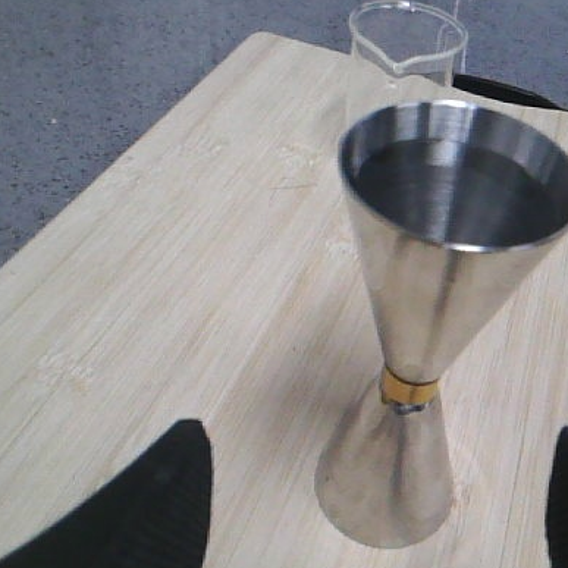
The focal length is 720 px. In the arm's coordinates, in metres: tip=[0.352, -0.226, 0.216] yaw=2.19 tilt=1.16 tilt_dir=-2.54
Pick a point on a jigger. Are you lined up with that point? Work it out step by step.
Jigger: at (463, 194)
Spot straight below the gripper: below the picture
Error right in the picture ≈ 0.014 m
Error up in the picture ≈ 0.056 m
Picture right, in the arm's axes = (cos(yaw), sin(yaw)) = (cos(2.19), sin(2.19)) = (-0.580, 0.814)
Picture up, in the arm's axes = (-sin(yaw), cos(yaw)) = (-0.814, -0.580)
Move = error right × picture right + error up × picture up = 0.014 × (-0.580, 0.814) + 0.056 × (-0.814, -0.580) = (-0.054, -0.021) m
Goal = tip + move = (0.352, -0.226) + (-0.054, -0.021) = (0.298, -0.247) m
Length of the move = √((-0.054)² + (-0.021)²) = 0.058 m
Lined up (within 0.02 m)? 0.058 ≥ 0.02, so no
